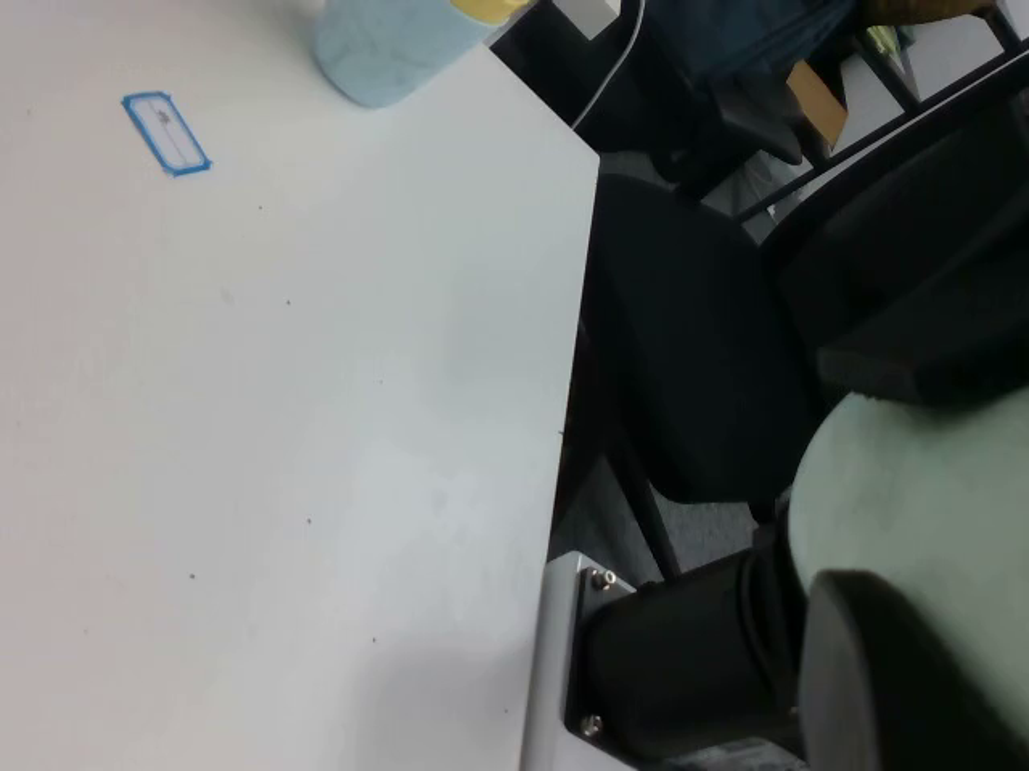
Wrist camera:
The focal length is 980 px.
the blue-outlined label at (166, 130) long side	0.040 m
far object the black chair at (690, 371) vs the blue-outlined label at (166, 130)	The black chair
